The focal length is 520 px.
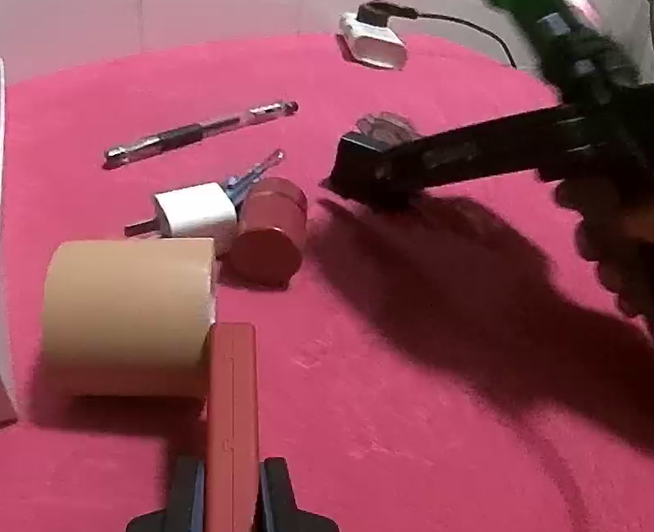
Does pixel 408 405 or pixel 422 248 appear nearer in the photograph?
pixel 408 405

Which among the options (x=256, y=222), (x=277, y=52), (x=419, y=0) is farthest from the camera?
(x=419, y=0)

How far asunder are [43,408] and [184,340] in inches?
2.40

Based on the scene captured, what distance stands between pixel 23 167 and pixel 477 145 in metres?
0.244

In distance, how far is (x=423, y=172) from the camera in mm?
191

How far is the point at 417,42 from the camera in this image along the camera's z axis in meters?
0.627

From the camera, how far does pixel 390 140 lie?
1.035 feet

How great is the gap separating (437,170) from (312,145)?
15.4 cm

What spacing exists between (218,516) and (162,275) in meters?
0.069

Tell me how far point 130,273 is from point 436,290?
0.468ft

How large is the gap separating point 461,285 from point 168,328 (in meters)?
0.151

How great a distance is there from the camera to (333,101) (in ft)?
1.296

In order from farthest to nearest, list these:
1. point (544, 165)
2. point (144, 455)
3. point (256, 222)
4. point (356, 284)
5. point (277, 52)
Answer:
point (277, 52) → point (356, 284) → point (256, 222) → point (544, 165) → point (144, 455)

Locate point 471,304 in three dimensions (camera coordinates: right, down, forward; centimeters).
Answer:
(6.6, 1.6, 23.2)

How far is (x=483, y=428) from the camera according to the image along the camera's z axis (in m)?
0.178

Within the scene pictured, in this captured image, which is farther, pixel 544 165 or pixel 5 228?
pixel 5 228

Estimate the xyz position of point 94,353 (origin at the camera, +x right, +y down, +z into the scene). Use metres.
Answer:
(-0.064, 0.023, 0.131)

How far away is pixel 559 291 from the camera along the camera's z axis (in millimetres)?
254

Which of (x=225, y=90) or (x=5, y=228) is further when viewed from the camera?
(x=225, y=90)

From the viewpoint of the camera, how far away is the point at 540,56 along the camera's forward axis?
0.549ft

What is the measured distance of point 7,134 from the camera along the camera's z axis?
0.294 meters

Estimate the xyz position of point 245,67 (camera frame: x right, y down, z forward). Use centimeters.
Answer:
(-6.5, -17.8, 43.5)

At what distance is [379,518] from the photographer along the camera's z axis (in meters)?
0.143
